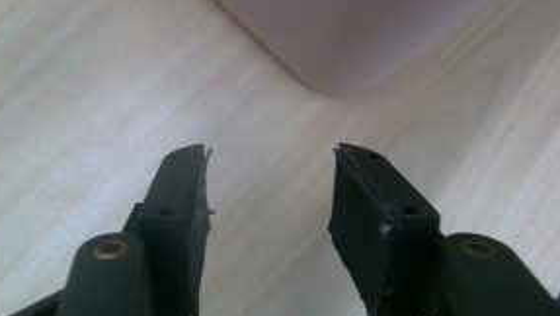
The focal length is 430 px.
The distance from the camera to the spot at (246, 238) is 0.155 metres.
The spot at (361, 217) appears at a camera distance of 0.090 metres.
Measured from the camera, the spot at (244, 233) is 0.156 metres away.
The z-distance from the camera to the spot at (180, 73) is 0.160 metres.
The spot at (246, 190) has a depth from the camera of 0.158 metres.
